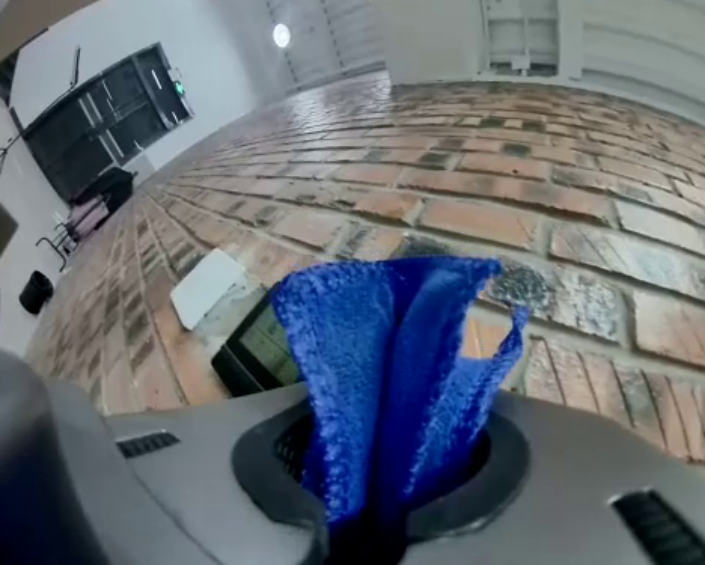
Give me the depth of the surface at (521, 425). [inches]
Answer: About 2.2 inches.
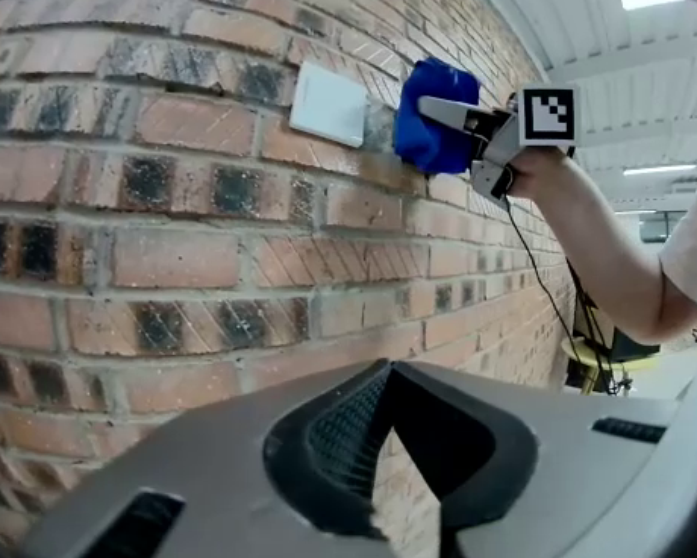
Give me the depth of the surface at (558, 185). [inches]
Answer: About 7.0 inches.
